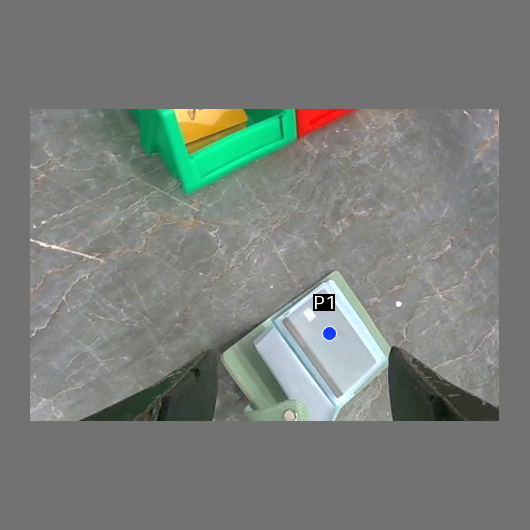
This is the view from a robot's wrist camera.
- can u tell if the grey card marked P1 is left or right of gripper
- right
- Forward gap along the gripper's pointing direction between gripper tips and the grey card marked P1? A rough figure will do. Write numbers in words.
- fifteen centimetres
